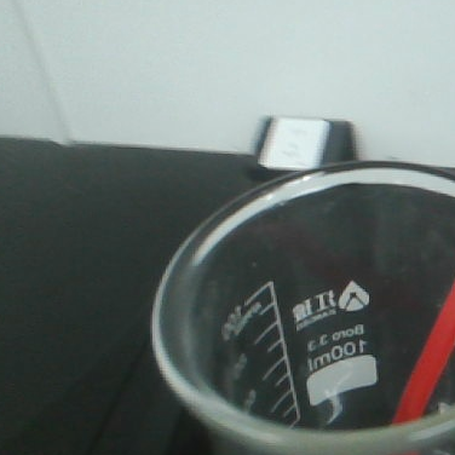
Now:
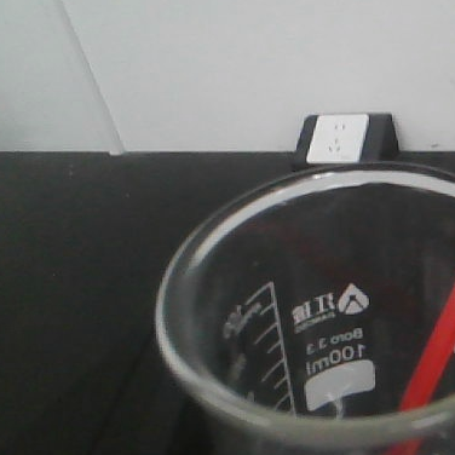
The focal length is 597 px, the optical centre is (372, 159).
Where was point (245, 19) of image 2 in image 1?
[207, 14]
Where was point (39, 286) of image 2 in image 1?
out of view
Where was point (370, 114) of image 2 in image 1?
[330, 120]
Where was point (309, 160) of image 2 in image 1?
[263, 163]
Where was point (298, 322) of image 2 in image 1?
moved
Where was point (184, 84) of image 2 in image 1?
[139, 75]
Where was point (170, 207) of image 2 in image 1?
[114, 204]
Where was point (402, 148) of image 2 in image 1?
[361, 157]
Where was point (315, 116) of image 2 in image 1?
[269, 118]
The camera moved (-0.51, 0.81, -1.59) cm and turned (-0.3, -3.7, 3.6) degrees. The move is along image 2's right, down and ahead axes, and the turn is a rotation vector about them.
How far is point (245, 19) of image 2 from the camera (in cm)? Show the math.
In image 1: (207, 14)
Lens distortion: small
Without the rotation = (207, 14) rotated by (0.3, 3.7, -3.6) degrees = (239, 22)
Disparity in x = 239 - 245 = -6 px, too small to triangulate
Depth ≈ 90.7 cm
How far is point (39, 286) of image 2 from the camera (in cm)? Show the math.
In image 1: out of view, so can't triangulate
Depth ≈ 77.6 cm
